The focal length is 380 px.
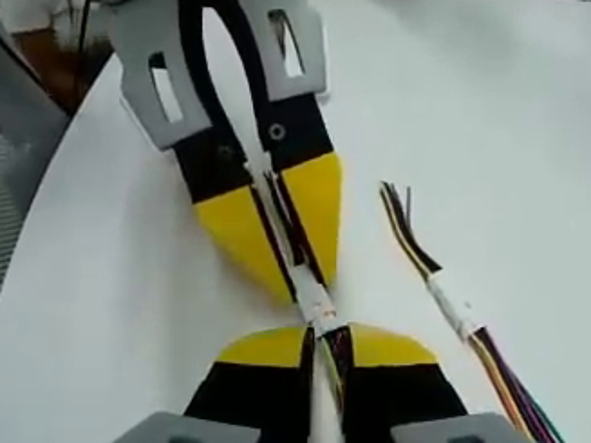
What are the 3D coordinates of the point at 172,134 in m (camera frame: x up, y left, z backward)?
(0.030, 0.045, -0.131)

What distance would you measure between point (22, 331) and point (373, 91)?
0.296 metres

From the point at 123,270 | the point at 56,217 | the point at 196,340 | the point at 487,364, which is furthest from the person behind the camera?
the point at 56,217

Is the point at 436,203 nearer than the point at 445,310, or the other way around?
the point at 445,310

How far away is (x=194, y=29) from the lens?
0.136m

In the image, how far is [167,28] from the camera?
0.118 metres

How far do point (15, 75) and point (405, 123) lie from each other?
309 mm

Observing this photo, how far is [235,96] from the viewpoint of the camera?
0.970 feet

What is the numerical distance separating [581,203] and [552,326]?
95mm

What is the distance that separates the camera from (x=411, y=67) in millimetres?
315

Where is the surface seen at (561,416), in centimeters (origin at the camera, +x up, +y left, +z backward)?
(-8.8, -10.7, -11.6)

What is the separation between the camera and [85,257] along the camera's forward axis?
0.627 ft

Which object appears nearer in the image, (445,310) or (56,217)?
(445,310)

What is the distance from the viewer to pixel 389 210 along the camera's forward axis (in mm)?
202

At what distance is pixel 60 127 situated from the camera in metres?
0.278

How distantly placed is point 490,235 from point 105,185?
0.235m

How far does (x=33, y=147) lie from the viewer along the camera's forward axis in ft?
0.816
